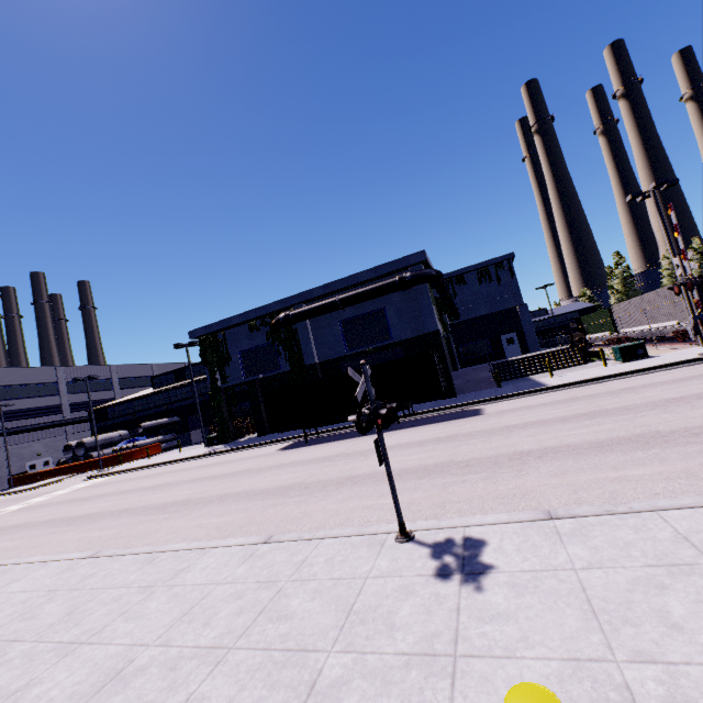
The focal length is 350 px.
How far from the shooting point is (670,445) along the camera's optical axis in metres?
7.54

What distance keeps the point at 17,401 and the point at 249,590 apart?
59.0m

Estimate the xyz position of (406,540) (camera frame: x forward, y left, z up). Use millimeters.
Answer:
(5457, -861, -2942)

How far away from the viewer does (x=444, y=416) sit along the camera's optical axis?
18.9 metres

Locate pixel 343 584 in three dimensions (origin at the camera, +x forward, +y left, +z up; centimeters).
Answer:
(470, 11, -312)

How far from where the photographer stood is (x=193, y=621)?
4680mm

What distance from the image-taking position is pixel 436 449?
1202cm

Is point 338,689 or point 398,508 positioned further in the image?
point 398,508

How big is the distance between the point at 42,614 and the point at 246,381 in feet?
82.5

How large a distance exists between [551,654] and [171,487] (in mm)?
17978

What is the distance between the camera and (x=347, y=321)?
92.5 ft

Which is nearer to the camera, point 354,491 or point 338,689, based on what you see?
point 338,689

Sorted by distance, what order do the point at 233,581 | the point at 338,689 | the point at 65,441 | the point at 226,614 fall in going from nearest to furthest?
the point at 338,689 → the point at 226,614 → the point at 233,581 → the point at 65,441

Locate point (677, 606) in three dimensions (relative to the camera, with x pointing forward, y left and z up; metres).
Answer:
(3.12, -2.89, -2.26)

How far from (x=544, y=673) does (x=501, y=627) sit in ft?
1.89

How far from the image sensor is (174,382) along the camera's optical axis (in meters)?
49.7

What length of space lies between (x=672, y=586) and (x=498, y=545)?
1.82 meters

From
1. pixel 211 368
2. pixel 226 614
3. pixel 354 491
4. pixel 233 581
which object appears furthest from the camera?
pixel 211 368

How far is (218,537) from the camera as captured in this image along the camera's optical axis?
27.7 ft

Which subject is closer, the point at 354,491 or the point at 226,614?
the point at 226,614

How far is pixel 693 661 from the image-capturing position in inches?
103

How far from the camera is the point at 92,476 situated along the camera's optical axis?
3078 centimetres

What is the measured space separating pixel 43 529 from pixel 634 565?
757 inches
